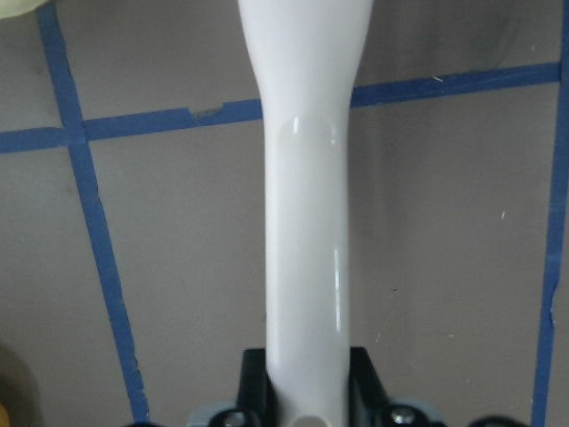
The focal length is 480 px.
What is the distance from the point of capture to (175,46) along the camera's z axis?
0.217 metres

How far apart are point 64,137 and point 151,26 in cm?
6.6

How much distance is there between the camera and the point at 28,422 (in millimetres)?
274

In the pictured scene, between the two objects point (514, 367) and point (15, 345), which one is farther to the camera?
point (514, 367)

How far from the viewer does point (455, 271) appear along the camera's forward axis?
275 mm

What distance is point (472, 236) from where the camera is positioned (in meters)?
0.269

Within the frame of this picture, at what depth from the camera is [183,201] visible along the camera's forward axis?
0.242 meters

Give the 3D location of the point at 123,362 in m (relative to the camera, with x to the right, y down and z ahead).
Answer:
(-0.090, 0.083, 0.268)

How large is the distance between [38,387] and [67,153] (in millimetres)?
137

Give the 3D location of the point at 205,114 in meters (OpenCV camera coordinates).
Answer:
(-0.038, -0.047, 0.229)

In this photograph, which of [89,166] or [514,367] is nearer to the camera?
[89,166]

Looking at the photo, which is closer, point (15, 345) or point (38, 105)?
point (38, 105)

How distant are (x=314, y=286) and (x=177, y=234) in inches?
5.21

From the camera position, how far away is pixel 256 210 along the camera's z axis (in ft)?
0.814

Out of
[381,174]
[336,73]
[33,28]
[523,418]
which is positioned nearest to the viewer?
[336,73]

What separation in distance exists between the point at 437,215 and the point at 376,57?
9.0cm

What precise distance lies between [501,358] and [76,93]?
28.1 centimetres

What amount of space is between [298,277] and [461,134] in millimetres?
157

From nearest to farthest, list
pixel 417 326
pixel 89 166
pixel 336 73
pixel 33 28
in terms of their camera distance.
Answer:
pixel 336 73 < pixel 33 28 < pixel 89 166 < pixel 417 326

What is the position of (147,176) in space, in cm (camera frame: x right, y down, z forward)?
(-6.7, -1.8, 23.5)

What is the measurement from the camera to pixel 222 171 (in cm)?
23.9

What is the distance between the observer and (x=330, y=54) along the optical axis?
13.0 cm

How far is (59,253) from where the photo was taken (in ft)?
0.794
